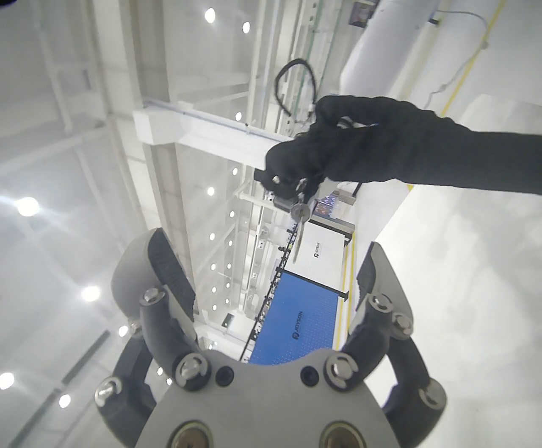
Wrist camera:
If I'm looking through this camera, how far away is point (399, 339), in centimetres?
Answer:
The camera is 7.4 centimetres from point (399, 339).
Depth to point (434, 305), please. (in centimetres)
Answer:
It's about 34.3 centimetres away.
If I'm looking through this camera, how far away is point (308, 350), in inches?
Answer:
Close to 99.0 inches.
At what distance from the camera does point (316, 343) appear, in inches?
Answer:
Maybe 102.0 inches.
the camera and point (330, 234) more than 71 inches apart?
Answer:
yep
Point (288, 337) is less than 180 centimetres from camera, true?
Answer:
nope
